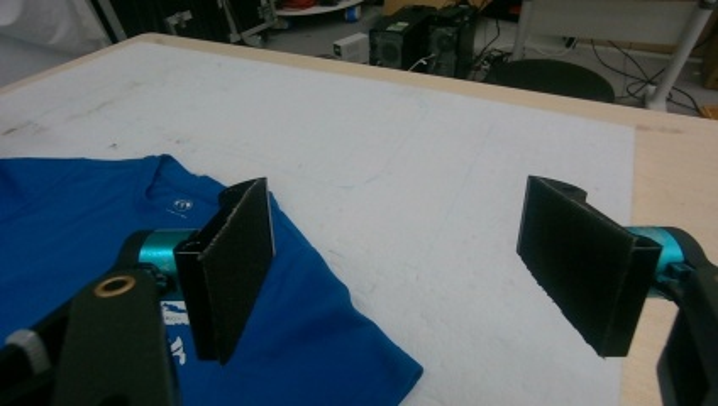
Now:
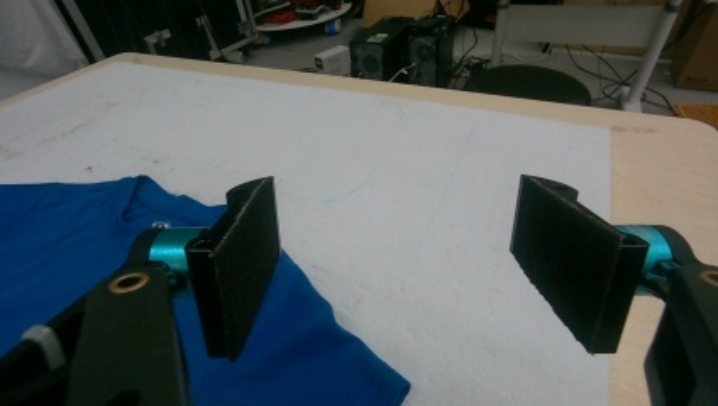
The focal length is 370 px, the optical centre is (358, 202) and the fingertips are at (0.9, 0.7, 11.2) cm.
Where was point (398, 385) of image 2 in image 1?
[410, 369]
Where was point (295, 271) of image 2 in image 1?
[312, 255]
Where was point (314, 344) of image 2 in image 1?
[329, 326]
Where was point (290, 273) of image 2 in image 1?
[306, 257]
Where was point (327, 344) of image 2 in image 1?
[341, 328]
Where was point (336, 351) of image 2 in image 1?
[349, 334]
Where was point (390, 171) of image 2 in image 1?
[408, 161]
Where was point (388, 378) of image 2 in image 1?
[401, 362]
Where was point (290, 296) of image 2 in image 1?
[307, 279]
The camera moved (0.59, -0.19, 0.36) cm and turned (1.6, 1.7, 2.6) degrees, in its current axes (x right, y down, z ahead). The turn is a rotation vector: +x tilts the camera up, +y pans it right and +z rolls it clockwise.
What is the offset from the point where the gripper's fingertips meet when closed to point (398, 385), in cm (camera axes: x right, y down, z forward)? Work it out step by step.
Same point in image 1: (410, 369)
Lens distortion: small
Without the rotation = (410, 369) rotated by (-1.6, -1.7, -2.6) degrees = (407, 379)
Disparity in x = 407 - 398 = 9 px, too small to triangulate
Depth ≈ 18.9 cm
Right of the camera = (x - centre x) * depth / focal length = (398 - 358) * 18.9 / 370 = 2.0 cm
Down from the camera = (y - centre y) * depth / focal length = (385 - 202) * 18.9 / 370 = 9.3 cm
From the fingertips = (right, down, depth) - fingertips = (2.0, 9.3, 18.9) - (0.9, 0.7, 11.2) = (1.1, 8.6, 7.7) cm
Would closing now pinch that exact spot? no
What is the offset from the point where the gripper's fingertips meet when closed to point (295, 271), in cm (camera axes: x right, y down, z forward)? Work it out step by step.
Same point in image 1: (312, 255)
Lens distortion: small
Without the rotation = (312, 255) rotated by (-1.6, -1.7, -2.6) degrees = (303, 268)
Disparity in x = 303 - 295 = 8 px, too small to triangulate
Depth ≈ 25.1 cm
Right of the camera = (x - centre x) * depth / focal length = (295 - 358) * 25.1 / 370 = -4.3 cm
Down from the camera = (y - centre y) * depth / focal length = (271 - 202) * 25.1 / 370 = 4.7 cm
From the fingertips = (right, down, depth) - fingertips = (-4.3, 4.7, 25.1) - (0.9, 0.7, 11.2) = (-5.2, 4.0, 13.9) cm
Would closing now pinch that exact spot? no
